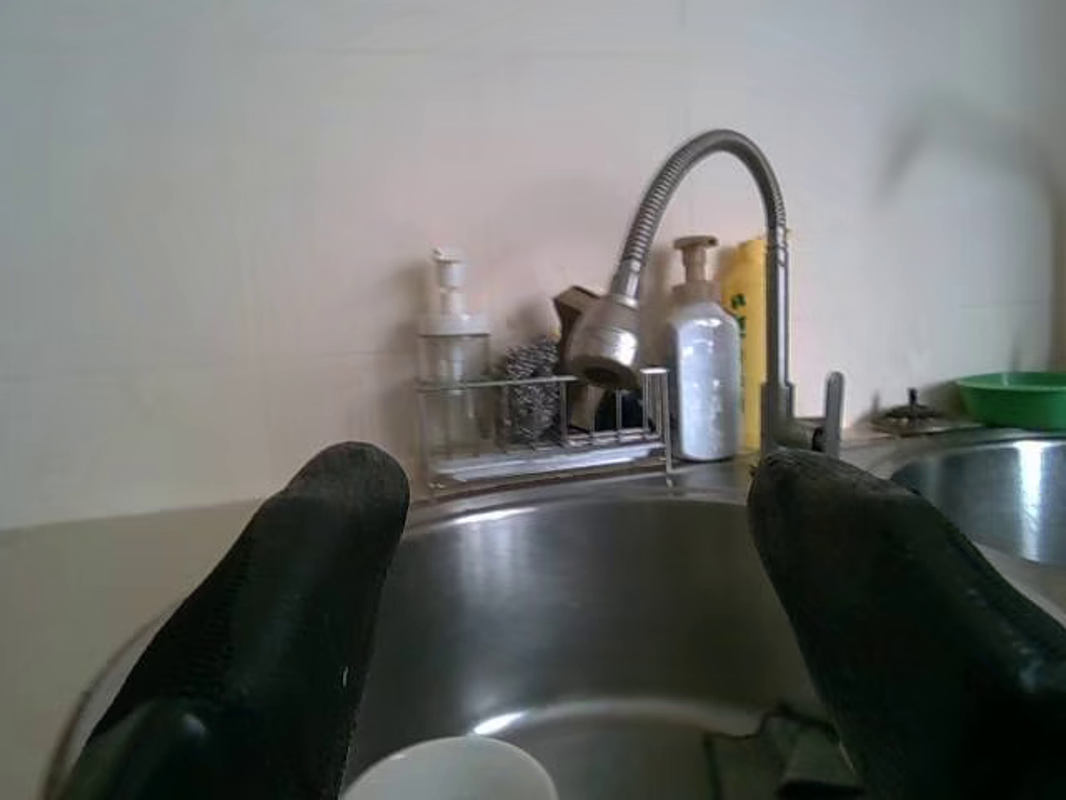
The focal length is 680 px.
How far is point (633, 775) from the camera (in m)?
0.430
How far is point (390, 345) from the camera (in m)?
0.545
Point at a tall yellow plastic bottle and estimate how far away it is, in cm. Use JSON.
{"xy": [745, 267], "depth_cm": 58.3}
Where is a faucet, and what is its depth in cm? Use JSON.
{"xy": [605, 342], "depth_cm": 33.3}
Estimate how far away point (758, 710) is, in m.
0.465
